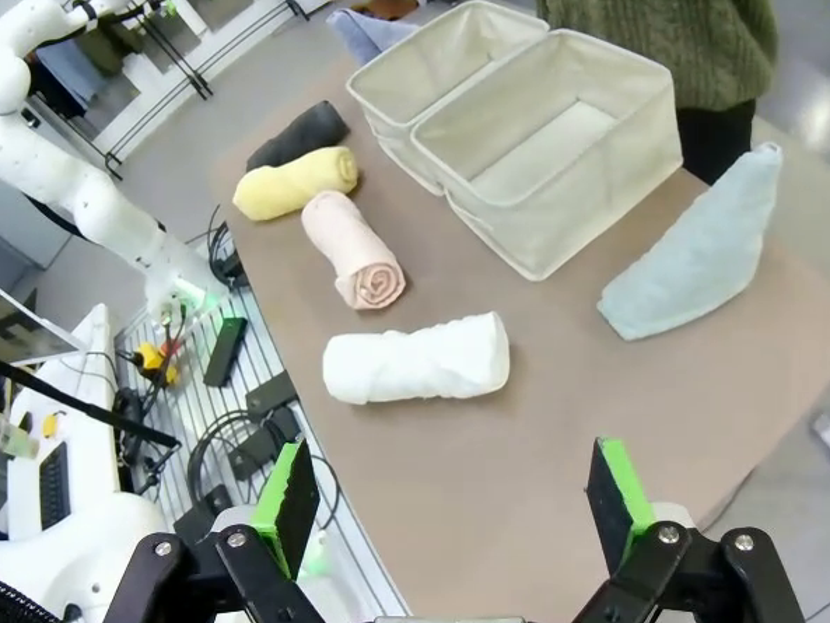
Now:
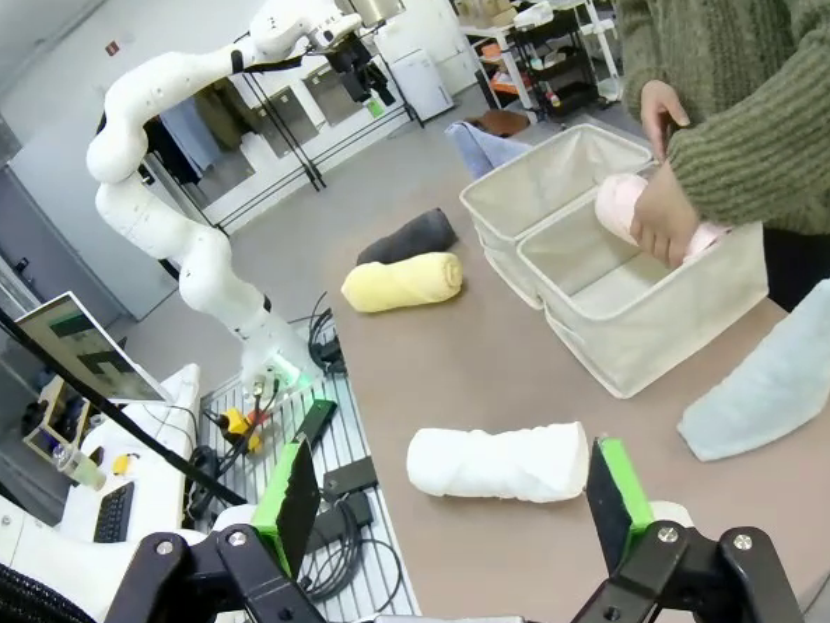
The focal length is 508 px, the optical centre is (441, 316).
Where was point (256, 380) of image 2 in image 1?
[163, 309]
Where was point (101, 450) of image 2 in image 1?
[29, 415]
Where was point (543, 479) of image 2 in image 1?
[464, 374]
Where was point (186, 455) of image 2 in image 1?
[110, 401]
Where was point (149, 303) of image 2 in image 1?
[52, 248]
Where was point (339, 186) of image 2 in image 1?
[226, 92]
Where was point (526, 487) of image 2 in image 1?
[448, 384]
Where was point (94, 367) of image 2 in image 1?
[4, 333]
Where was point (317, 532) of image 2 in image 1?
[248, 456]
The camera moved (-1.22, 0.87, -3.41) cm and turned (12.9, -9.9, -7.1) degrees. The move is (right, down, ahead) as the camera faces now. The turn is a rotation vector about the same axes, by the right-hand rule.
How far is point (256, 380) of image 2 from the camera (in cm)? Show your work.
Match in image 1: (163, 309)
Lens distortion: too large to triangulate
Depth by eye ≈ 112.0 cm
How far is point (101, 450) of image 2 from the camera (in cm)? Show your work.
Match in image 1: (29, 415)
Lens distortion: too large to triangulate
Depth by eye ≈ 126.5 cm
